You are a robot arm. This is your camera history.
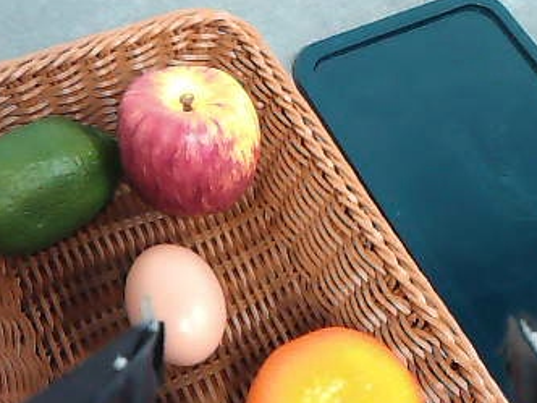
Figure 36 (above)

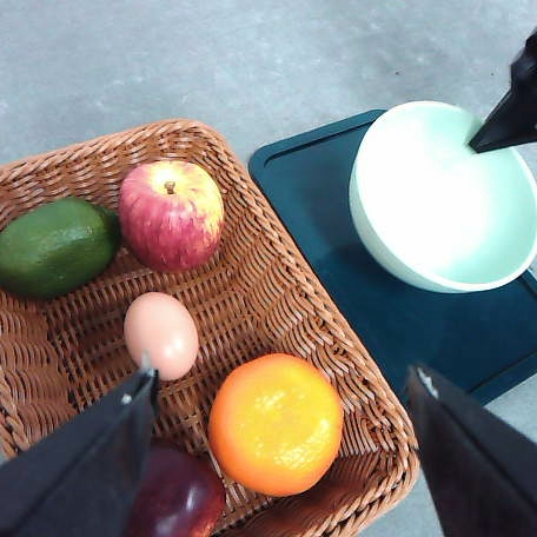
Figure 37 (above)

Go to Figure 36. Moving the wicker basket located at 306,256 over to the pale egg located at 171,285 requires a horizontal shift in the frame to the left.
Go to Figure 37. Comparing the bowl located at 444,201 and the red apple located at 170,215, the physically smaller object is the red apple.
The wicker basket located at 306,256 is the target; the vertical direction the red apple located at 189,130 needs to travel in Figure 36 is down.
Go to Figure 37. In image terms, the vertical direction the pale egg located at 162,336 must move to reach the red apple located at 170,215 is up.
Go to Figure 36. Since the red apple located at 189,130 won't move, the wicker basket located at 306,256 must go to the left in the image to meet it.
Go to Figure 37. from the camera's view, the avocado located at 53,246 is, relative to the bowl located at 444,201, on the left.
